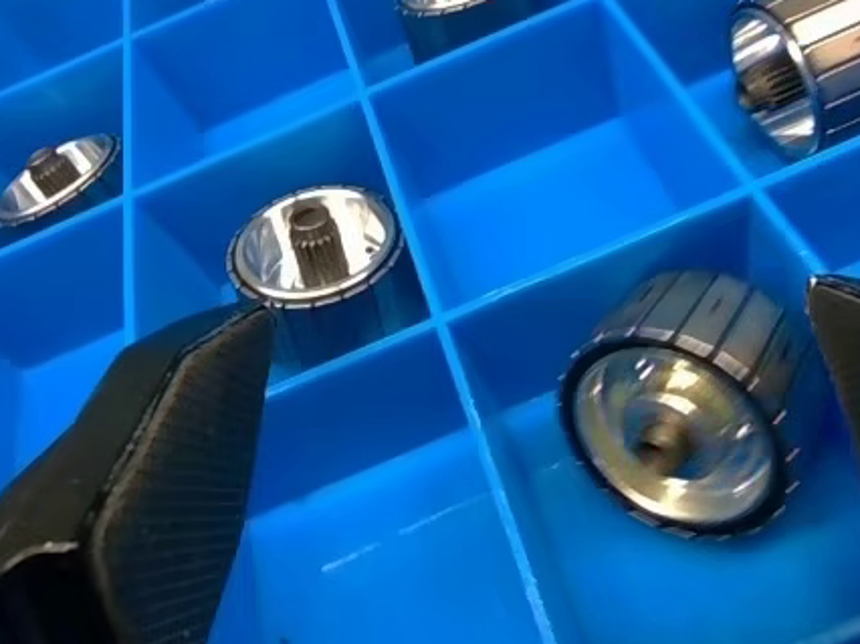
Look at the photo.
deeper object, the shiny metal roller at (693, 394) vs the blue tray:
blue tray
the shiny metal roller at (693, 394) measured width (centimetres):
4
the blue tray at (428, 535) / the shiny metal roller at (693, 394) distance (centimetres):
5
